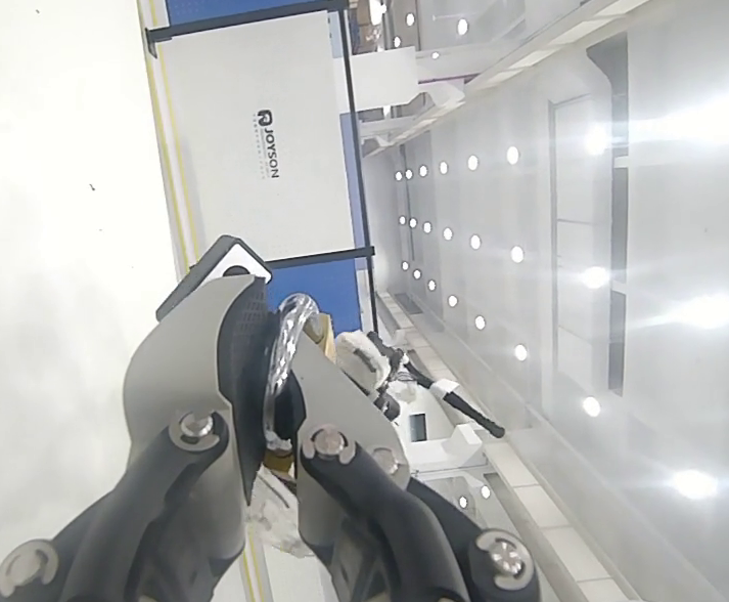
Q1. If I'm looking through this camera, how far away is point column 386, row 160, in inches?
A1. 307.0 inches

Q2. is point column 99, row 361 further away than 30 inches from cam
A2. nope

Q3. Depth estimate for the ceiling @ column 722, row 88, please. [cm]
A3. 369.5 centimeters

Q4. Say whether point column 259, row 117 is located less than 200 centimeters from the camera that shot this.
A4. nope

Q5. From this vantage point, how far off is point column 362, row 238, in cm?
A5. 318.9 centimeters

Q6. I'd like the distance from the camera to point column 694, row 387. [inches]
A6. 165.1 inches

